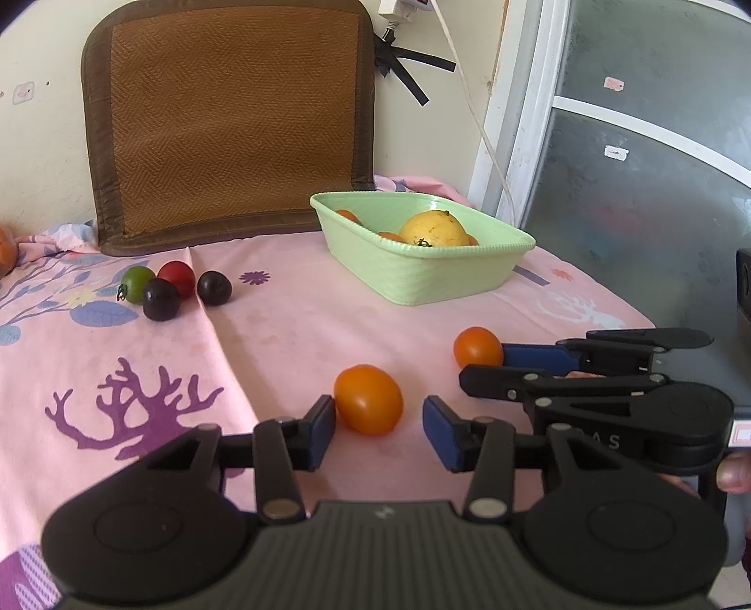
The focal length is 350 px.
Would turning the camera left swing it toward or away from the green tomato located at (x=136, y=278)?
toward
Would light from a torch held at the red tomato located at (x=176, y=272) have to travel right or left across the picture to reach the yellow-orange tomato located at (x=369, y=401)?
right
Scanning the photo from the right edge inward, does the yellow fruit located at (x=434, y=227) show up later than the red tomato located at (x=176, y=272)?
no
If the image is revealed gradually from the bottom up, which of the yellow-orange tomato located at (x=369, y=401) or the green tomato located at (x=136, y=278) appears first?
the yellow-orange tomato
Moving at the same steady speed straight from the camera, which could the gripper reach first, the yellow-orange tomato located at (x=369, y=401) or the yellow fruit located at (x=434, y=227)?
the yellow-orange tomato
